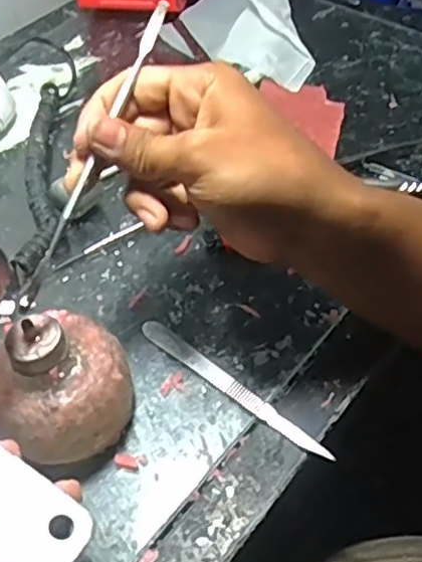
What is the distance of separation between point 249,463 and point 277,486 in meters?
0.019

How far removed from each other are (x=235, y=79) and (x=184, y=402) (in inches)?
7.16

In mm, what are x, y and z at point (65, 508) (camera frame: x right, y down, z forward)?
(-62, 97, 283)

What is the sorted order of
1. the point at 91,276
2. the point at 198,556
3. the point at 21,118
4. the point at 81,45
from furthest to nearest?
1. the point at 81,45
2. the point at 21,118
3. the point at 91,276
4. the point at 198,556

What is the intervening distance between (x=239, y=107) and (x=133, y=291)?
0.542ft

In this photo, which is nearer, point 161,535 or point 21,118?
point 161,535

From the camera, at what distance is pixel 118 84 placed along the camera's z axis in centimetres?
32.1

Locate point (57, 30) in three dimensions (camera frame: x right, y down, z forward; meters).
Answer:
(-0.153, -0.250, 0.637)

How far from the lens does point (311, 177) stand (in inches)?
11.69

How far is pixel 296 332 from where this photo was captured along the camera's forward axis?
0.399 metres

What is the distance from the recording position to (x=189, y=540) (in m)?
0.329

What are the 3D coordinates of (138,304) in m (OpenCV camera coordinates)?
(-0.047, 0.015, 0.420)

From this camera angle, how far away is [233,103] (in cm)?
30.7

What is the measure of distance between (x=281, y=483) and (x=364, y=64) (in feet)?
1.267

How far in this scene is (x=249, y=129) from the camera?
298mm

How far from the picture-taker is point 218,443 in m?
0.358

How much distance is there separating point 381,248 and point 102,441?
0.179 m

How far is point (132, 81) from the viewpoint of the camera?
12.60 inches

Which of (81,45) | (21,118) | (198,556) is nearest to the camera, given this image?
(198,556)

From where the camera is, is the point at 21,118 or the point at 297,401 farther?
the point at 21,118

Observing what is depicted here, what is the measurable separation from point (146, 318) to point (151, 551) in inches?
5.50

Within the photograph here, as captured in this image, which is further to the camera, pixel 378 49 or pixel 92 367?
pixel 378 49

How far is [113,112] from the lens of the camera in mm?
318
